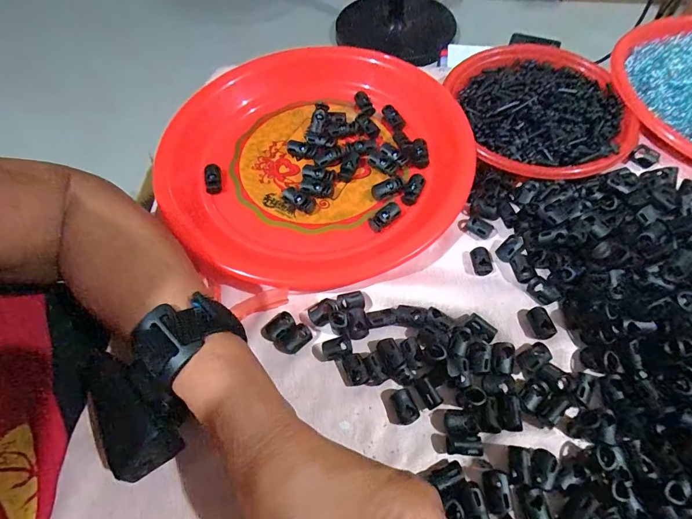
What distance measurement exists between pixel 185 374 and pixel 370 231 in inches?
6.54

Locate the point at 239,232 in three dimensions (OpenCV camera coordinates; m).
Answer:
(-0.085, -0.022, 0.295)

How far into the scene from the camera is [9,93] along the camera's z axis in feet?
2.384

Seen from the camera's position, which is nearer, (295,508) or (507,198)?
(295,508)

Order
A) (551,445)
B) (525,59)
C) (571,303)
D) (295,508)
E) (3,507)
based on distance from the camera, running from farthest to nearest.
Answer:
(525,59) → (571,303) → (551,445) → (3,507) → (295,508)

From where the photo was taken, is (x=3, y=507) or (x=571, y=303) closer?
(x=3, y=507)

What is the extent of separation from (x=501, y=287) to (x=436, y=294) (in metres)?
0.049

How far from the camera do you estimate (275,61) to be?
362 millimetres

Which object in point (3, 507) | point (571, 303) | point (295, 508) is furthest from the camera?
point (571, 303)

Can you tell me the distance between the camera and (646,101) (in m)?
0.318

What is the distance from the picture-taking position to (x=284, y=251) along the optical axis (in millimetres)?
286

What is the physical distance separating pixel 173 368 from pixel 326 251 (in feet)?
0.445

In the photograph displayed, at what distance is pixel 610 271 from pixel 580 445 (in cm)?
11.0

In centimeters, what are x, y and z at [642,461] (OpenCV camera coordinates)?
(16.7, 11.4, 20.8)

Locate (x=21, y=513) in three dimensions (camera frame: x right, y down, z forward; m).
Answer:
(-0.163, 0.127, 0.185)

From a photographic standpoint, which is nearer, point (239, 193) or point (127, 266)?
point (127, 266)

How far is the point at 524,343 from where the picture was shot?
244 millimetres

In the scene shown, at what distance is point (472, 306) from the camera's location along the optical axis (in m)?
0.258

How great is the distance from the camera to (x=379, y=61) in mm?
360

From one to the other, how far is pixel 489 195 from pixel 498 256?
53 millimetres

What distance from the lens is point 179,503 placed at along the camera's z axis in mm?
211

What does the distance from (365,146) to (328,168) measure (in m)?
0.040

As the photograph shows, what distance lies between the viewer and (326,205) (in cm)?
30.5
